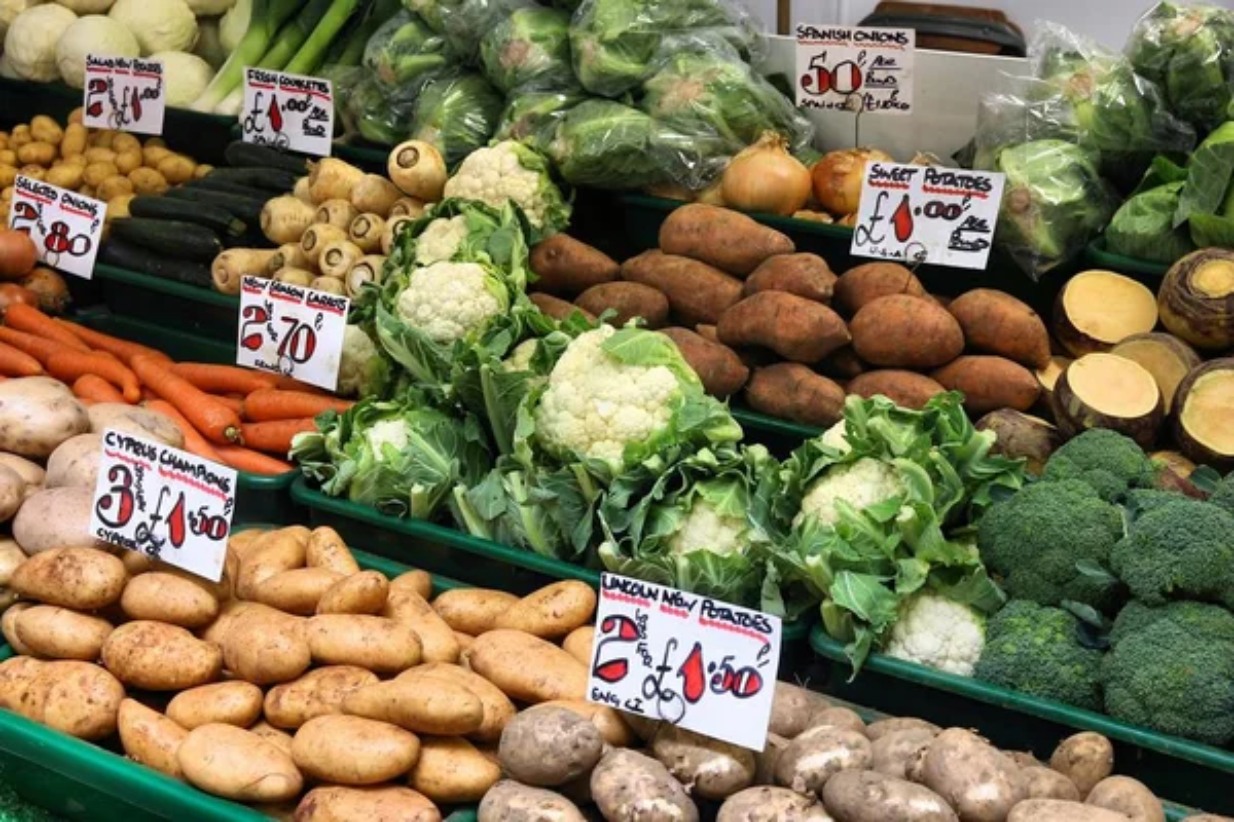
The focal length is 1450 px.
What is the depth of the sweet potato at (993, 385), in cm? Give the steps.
Edges: (944, 388), (1037, 379)
Actual size: about 18.1 cm
Size in pixels = sqrt((1037 - 944)^2 + (388 - 379)^2) = 93 px
Depth = focal length * actual size / size in pixels = 1450 * 18.1 / 93 = 282.2 cm
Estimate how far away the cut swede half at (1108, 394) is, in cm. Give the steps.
Edges: (1052, 400), (1162, 400)
Actual size: about 20.0 cm
Size in pixels = 1162 - 1052 = 110 px
Depth = focal length * actual size / size in pixels = 1450 * 20.0 / 110 = 263.6 cm
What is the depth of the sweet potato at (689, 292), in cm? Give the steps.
Edges: (622, 263), (726, 309)
Actual size: about 24.1 cm
Size in pixels = sqrt((726 - 622)^2 + (309 - 263)^2) = 114 px
Depth = focal length * actual size / size in pixels = 1450 * 24.1 / 114 = 306.5 cm
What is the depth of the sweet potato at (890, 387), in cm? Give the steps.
Edges: (855, 377), (936, 395)
Actual size: about 16.1 cm
Size in pixels = sqrt((936 - 855)^2 + (395 - 377)^2) = 83 px
Depth = focal length * actual size / size in pixels = 1450 * 16.1 / 83 = 281.3 cm
